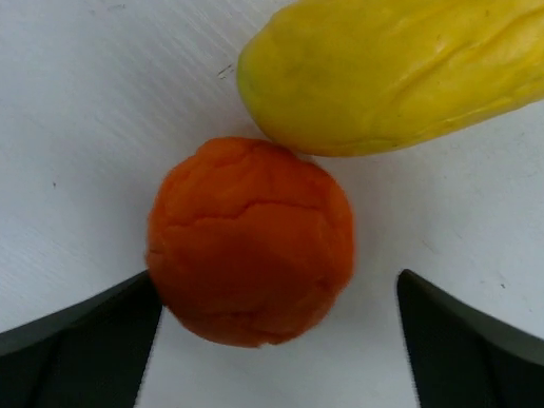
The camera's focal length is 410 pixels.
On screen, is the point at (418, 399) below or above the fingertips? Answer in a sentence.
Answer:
The point at (418, 399) appears below the fingertips in the photo.
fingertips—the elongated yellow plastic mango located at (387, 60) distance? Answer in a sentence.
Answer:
The elongated yellow plastic mango located at (387, 60) is located 3.3 inches from the end effector's fingertips.
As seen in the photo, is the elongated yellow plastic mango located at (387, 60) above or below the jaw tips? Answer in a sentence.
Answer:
The elongated yellow plastic mango located at (387, 60) appears above the jaw tips in the photo.
